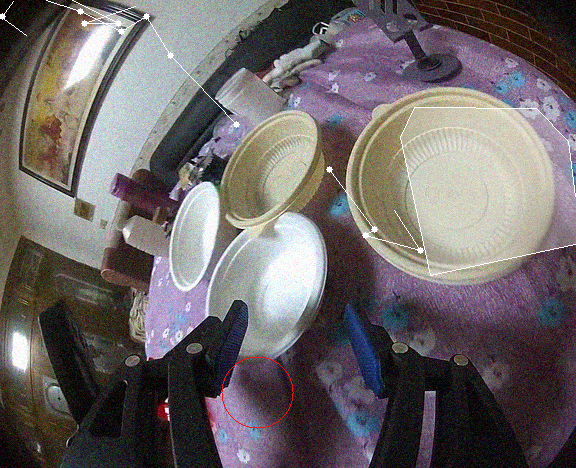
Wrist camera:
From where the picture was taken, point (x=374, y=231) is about 127 mm away.
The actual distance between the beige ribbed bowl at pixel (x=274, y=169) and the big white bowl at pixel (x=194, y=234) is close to 166 mm.
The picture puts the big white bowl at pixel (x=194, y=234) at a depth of 333 mm.
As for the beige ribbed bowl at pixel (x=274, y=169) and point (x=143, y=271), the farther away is point (x=143, y=271).
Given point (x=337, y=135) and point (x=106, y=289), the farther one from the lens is point (x=106, y=289).
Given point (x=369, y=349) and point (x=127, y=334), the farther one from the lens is point (x=127, y=334).
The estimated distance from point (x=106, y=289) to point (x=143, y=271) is 2180 mm.
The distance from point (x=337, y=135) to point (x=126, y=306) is 3627 mm.
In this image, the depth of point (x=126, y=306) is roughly 2570 mm.
